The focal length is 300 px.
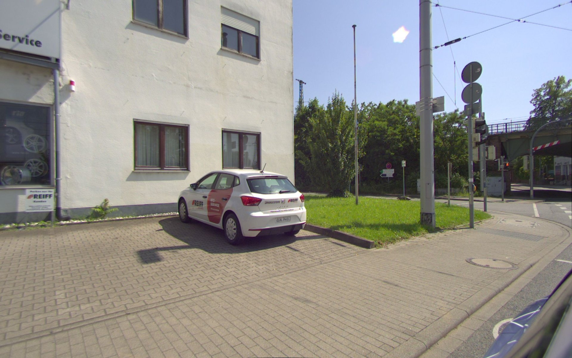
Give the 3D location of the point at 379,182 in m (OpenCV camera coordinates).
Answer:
(10.05, 0.71, 30.69)

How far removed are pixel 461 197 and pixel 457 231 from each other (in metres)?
17.7

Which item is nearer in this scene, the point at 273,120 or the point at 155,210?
the point at 155,210

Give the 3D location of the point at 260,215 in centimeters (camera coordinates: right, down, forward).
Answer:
(-41, 73, 559)

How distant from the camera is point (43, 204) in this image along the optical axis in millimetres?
6889

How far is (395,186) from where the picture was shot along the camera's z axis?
93.2 ft

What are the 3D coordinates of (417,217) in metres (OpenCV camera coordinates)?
(4.14, 1.24, 9.06)

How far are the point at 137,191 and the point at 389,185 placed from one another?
80.3ft

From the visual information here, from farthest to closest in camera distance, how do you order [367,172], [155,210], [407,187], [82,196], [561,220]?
1. [367,172]
2. [407,187]
3. [561,220]
4. [155,210]
5. [82,196]

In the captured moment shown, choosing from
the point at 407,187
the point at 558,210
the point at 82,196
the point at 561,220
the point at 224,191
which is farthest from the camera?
the point at 407,187

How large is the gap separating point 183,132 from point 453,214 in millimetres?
9476

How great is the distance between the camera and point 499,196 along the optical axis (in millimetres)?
25279

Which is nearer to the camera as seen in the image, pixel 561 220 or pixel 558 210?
pixel 561 220

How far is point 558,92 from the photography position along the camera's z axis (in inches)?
2432

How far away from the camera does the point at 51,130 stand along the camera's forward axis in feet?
24.5

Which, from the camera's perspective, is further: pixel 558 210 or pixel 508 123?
pixel 508 123

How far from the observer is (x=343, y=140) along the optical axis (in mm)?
17915

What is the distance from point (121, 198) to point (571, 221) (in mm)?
14901

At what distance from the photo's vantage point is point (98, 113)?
809 cm

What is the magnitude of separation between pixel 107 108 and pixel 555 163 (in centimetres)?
8269

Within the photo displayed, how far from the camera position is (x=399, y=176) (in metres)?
29.3

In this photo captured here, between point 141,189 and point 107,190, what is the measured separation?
885 mm

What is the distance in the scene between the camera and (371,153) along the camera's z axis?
29473mm
